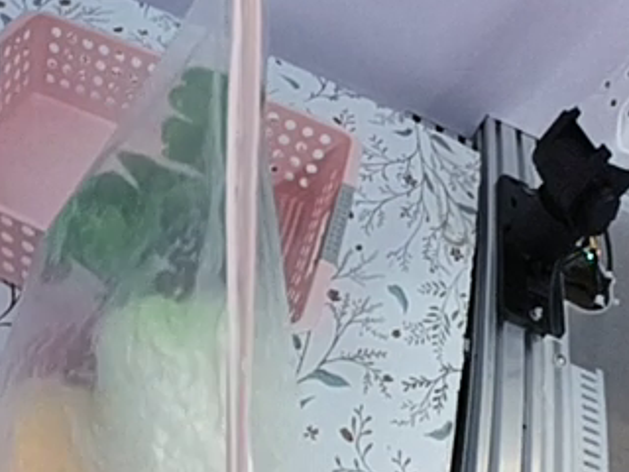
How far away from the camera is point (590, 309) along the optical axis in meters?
0.62

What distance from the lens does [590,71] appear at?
73.0cm

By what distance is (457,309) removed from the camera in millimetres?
555

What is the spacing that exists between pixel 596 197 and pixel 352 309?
0.736 feet

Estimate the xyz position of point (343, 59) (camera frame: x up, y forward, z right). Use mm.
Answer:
(208, 779, 36)

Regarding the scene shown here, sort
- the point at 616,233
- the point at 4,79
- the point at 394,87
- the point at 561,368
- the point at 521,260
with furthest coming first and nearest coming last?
the point at 394,87
the point at 616,233
the point at 521,260
the point at 561,368
the point at 4,79

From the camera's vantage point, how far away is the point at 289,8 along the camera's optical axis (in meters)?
0.75

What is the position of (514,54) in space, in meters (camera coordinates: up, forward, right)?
(0.207, 0.736, 0.234)

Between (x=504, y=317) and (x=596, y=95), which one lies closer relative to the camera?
(x=596, y=95)

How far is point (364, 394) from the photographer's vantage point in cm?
46.5

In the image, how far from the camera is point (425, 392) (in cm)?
48.5

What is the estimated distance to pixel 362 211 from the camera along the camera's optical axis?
59.3 centimetres

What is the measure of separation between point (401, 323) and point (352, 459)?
0.13m

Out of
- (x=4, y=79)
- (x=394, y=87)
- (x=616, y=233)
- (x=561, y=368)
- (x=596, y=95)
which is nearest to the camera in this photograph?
(x=4, y=79)

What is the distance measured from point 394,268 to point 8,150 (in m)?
0.33

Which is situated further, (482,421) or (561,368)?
(561,368)

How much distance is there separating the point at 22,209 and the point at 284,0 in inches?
16.50

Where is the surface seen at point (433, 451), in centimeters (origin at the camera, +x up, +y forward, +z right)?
(-15.1, 45.2, 8.6)

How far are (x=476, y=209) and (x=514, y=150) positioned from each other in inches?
5.56

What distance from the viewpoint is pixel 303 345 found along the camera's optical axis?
474 millimetres

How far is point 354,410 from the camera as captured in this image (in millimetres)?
453

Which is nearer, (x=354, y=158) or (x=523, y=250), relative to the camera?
(x=354, y=158)

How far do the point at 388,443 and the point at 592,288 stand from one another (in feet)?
1.02
